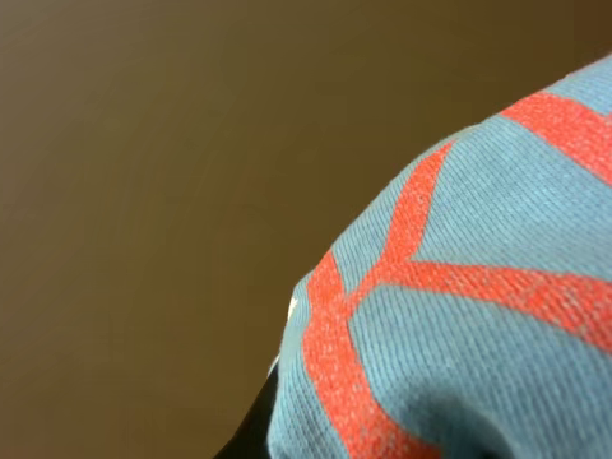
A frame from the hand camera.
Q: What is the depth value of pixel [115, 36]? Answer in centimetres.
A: approximately 36.6 centimeters
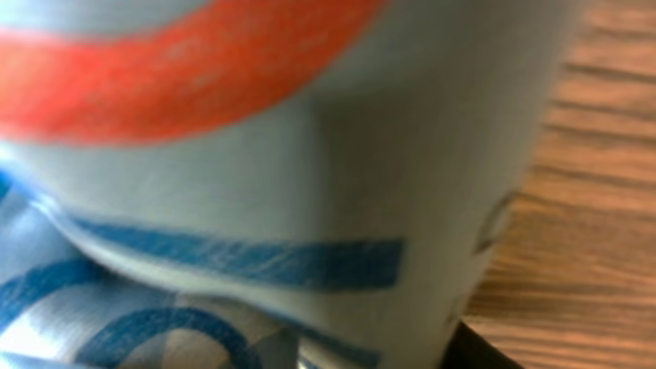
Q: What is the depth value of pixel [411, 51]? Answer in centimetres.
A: approximately 6.2 centimeters
